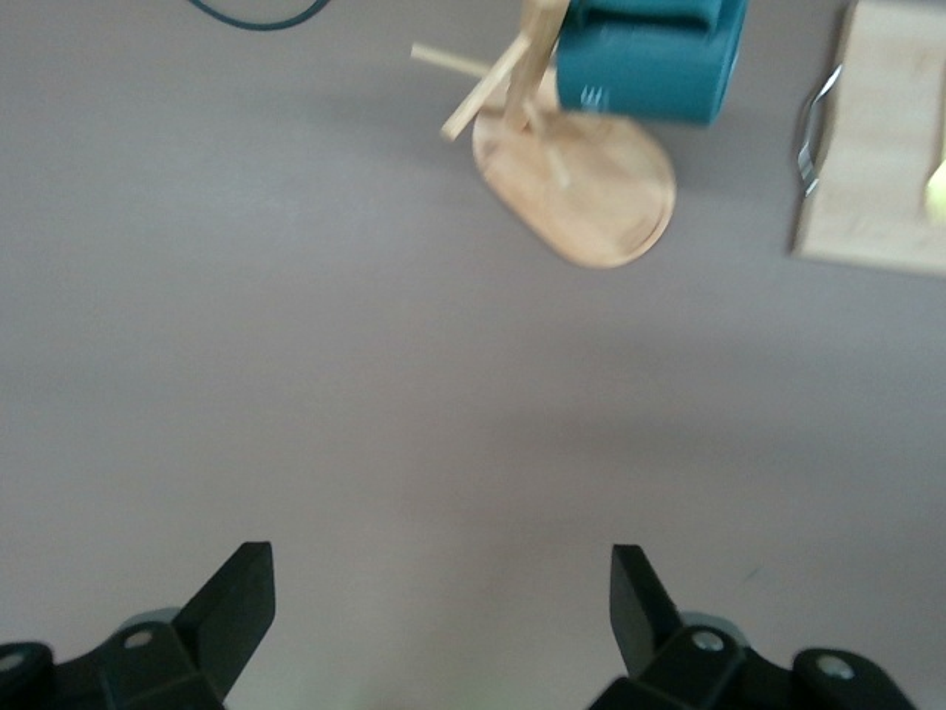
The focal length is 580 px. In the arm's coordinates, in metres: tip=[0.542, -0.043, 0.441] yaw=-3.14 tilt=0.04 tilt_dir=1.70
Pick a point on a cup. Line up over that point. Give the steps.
Cup: pixel (643, 68)
Going straight down, the gripper lands at: (466, 364)
Error right in the image ≈ 0.111 m
Error up in the image ≈ 0.206 m
Image right, in the arm's axes = (cos(yaw), sin(yaw)) = (cos(-3.14), sin(-3.14)) = (-1.000, -0.002)
Image up, in the arm's axes = (-sin(yaw), cos(yaw)) = (0.002, -1.000)
Move = error right * image right + error up * image up = 0.111 * (-1.000, -0.002) + 0.206 * (0.002, -1.000) = (-0.111, -0.206) m
Goal = tip + move = (0.542, -0.043) + (-0.111, -0.206) = (0.431, -0.249) m
Distance to move = sqrt((-0.111)^2 + (-0.206)^2) = 0.234 m
Lined up already (within 0.02 m)? 0.234 >= 0.02, so no
